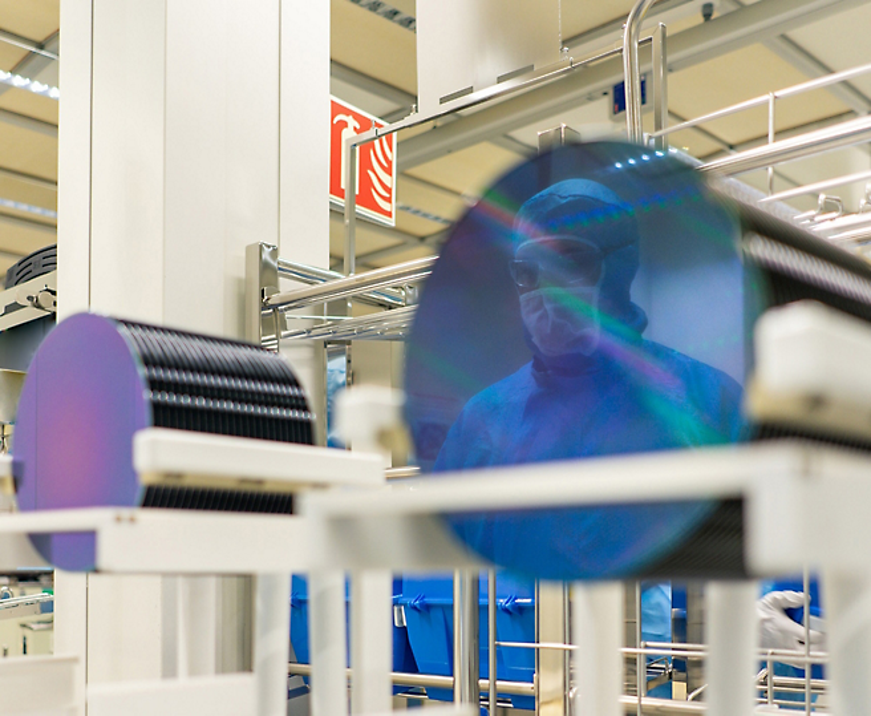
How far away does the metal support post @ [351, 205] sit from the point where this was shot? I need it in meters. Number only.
3.544
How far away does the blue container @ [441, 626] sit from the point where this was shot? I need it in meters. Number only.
3.513
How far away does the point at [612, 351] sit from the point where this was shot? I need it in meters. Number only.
1.924
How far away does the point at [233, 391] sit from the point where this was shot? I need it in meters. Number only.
2.264
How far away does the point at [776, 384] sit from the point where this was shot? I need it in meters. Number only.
1.652
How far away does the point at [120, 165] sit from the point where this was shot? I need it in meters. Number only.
3.358
